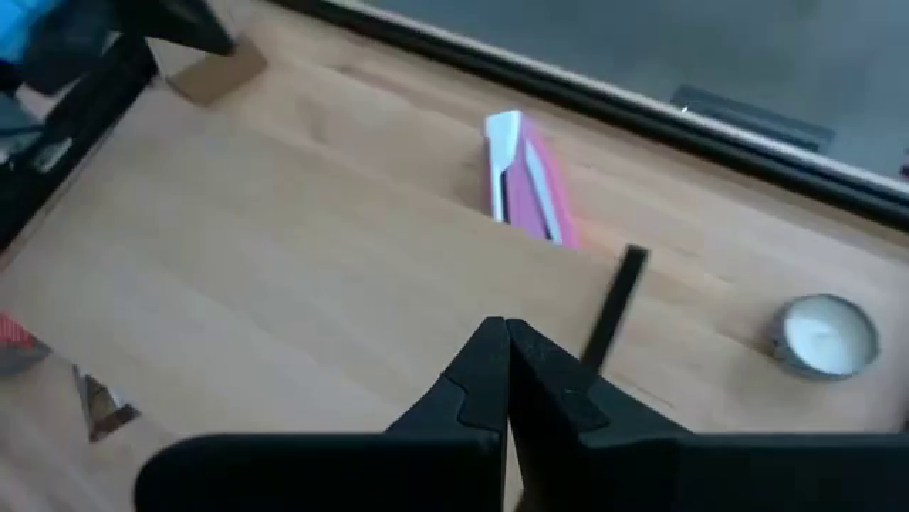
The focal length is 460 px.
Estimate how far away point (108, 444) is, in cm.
43.3
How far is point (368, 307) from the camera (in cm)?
27.2
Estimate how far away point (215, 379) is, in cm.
27.4
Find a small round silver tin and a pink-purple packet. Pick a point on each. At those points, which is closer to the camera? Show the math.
Small round silver tin: at (823, 336), depth ≈ 32.7 cm
Pink-purple packet: at (523, 179), depth ≈ 41.0 cm
Comparison: 32.7 < 41.0
Closer to the camera: small round silver tin
